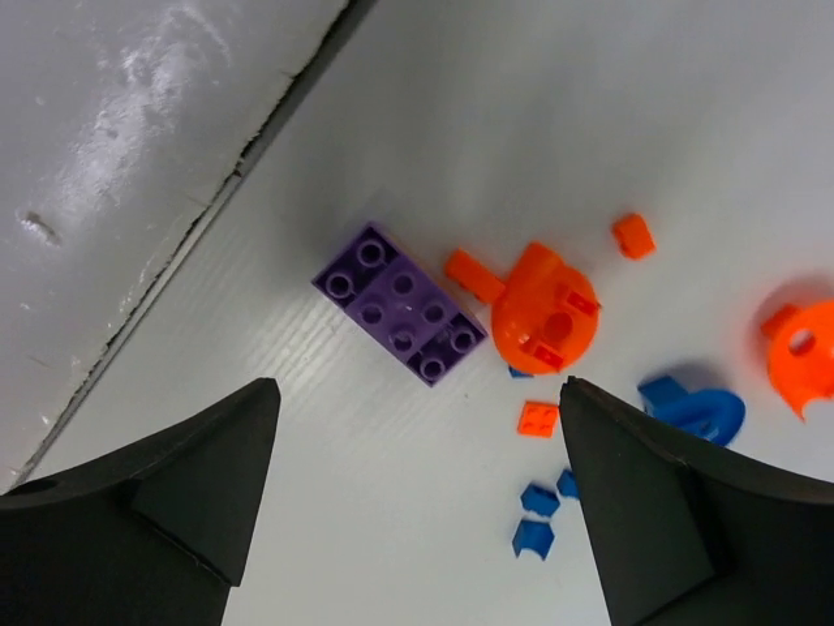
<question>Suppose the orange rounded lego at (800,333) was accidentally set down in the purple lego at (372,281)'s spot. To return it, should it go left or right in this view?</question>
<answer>right</answer>
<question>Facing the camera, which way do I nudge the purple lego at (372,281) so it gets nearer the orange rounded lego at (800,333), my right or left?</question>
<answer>left</answer>
